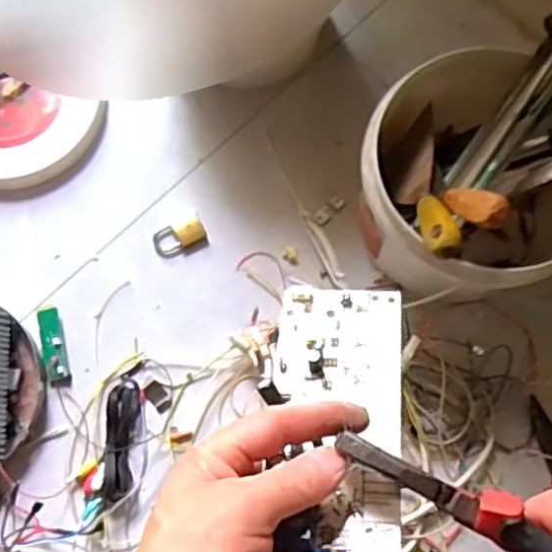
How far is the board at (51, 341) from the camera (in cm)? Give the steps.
Edges: (46, 306), (60, 387)
Real size ≈ 8.9 cm
Apparent size = sqrt((60 - 46)^2 + (387 - 306)^2) = 82 px
Focal length ≈ 680 px
Distance from the camera = focal length * real size / apparent size = 680 * 8.9 / 82 = 73.8 cm
